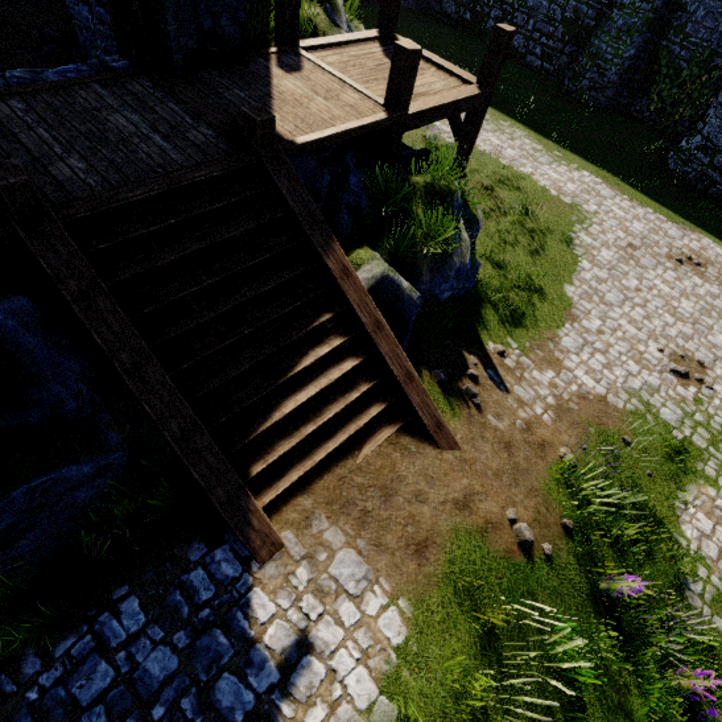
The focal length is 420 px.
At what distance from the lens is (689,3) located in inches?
760

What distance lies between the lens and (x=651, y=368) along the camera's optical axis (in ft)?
35.2

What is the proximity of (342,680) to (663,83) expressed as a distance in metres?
28.0

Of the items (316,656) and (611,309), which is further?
(611,309)

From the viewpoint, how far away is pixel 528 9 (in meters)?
23.7

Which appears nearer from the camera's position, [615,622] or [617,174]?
[615,622]

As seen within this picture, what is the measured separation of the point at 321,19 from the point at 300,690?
12.8m

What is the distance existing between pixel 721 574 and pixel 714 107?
759 inches

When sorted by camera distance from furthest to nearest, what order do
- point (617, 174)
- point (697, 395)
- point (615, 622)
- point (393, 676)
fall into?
point (617, 174)
point (697, 395)
point (615, 622)
point (393, 676)

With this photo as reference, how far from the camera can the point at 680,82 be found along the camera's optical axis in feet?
67.5

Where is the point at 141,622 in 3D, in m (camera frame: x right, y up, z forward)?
(-2.27, -2.73, 4.29)

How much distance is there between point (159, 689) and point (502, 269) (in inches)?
462

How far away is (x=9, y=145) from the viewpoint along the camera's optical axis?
5400 mm

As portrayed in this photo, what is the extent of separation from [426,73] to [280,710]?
11378 mm

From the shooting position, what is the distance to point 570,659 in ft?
17.5

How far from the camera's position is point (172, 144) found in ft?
19.7

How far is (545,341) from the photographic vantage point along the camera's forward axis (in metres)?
10.7

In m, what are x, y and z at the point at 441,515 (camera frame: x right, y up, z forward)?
(1.12, -2.16, 5.72)

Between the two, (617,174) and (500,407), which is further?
(617,174)

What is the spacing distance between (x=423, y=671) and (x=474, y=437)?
3.52m

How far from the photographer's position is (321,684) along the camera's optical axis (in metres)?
4.22

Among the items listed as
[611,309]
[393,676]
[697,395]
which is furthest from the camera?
[611,309]

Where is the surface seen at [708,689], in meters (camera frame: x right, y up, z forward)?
(5.65, -5.35, 6.50)
